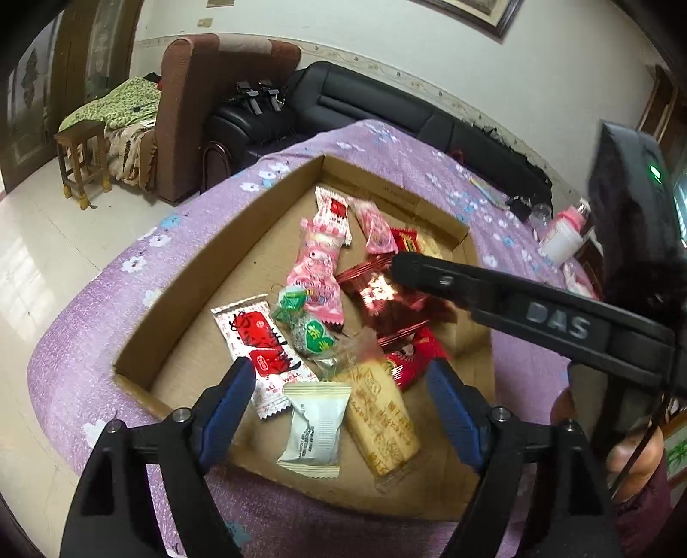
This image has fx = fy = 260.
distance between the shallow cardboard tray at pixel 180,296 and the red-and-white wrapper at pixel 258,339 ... 5.1 centimeters.
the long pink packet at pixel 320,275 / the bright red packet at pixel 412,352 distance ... 8.3 centimeters.
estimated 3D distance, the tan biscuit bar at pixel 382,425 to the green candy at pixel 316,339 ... 6.3 centimeters.
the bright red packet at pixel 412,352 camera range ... 16.9 centimeters.
